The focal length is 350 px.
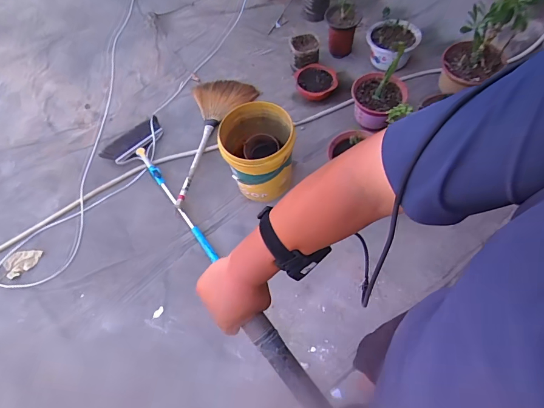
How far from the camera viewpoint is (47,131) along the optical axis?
1790 millimetres

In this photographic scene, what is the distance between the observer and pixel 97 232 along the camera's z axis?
151.4cm

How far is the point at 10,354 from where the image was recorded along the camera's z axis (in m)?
1.31

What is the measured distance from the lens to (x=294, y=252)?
428 millimetres

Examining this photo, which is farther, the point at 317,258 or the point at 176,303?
the point at 176,303

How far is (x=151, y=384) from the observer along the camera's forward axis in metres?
1.25

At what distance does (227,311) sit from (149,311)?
1.01 meters

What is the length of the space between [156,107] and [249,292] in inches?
66.06

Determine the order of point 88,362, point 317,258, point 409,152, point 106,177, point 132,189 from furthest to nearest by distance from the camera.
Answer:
point 106,177 → point 132,189 → point 88,362 → point 317,258 → point 409,152

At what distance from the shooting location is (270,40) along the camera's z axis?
193.3 centimetres

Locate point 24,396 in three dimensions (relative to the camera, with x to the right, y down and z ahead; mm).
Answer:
(-877, 683, 1233)

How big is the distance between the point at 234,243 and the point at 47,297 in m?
0.78

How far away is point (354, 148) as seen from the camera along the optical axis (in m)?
0.36

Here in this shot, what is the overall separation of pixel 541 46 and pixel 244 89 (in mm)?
1420

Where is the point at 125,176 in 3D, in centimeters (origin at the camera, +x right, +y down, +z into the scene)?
(-69.3, -12.8, 164.3)

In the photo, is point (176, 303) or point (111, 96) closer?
point (176, 303)

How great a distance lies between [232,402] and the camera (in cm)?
119.3

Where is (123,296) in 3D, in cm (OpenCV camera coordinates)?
(-59.0, 36.8, 138.3)

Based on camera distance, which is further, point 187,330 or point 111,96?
point 111,96

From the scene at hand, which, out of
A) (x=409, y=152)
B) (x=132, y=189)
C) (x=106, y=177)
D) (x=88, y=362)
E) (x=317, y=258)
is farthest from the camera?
(x=106, y=177)

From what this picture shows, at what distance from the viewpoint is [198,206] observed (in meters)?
1.54

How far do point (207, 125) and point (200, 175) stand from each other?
0.889 ft

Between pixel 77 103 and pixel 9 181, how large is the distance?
0.56 meters
